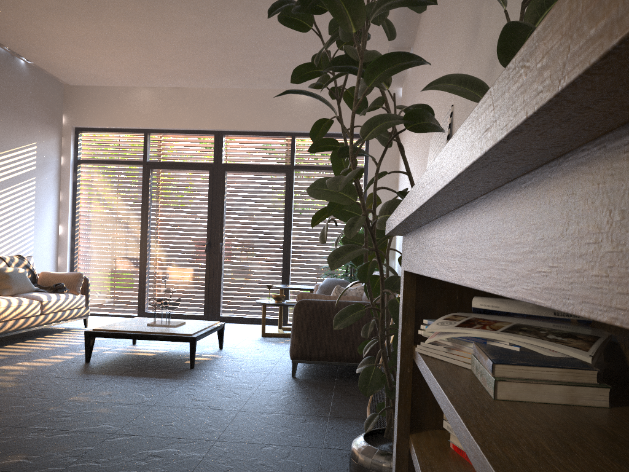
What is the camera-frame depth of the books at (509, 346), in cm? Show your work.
Edges: (427, 339), (576, 356)
Real size parallel to the image plane: about 33.5 cm
Size in pixels = sqrt((576 - 427)^2 + (356 - 339)^2) = 150 px
Focal length: about 540 px
Distance from the camera = focal length * real size / size in pixels = 540 * 33.5 / 150 = 120.6 cm
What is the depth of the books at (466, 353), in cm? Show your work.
Edges: (418, 349), (602, 356)
Real size parallel to the image plane: about 39.7 cm
Size in pixels = sqrt((602 - 418)^2 + (356 - 349)^2) = 184 px
Distance from the camera = focal length * real size / size in pixels = 540 * 39.7 / 184 = 116.5 cm
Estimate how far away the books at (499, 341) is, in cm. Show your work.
Edges: (418, 331), (561, 353)
Real size parallel to the image plane: about 32.0 cm
Size in pixels = sqrt((561 - 418)^2 + (353 - 331)^2) = 145 px
Distance from the camera = focal length * real size / size in pixels = 540 * 32.0 / 145 = 119.2 cm
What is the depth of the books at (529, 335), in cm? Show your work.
Edges: (439, 317), (604, 345)
Real size parallel to the image plane: about 35.1 cm
Size in pixels = sqrt((604 - 439)^2 + (345 - 317)^2) = 167 px
Distance from the camera = focal length * real size / size in pixels = 540 * 35.1 / 167 = 113.5 cm
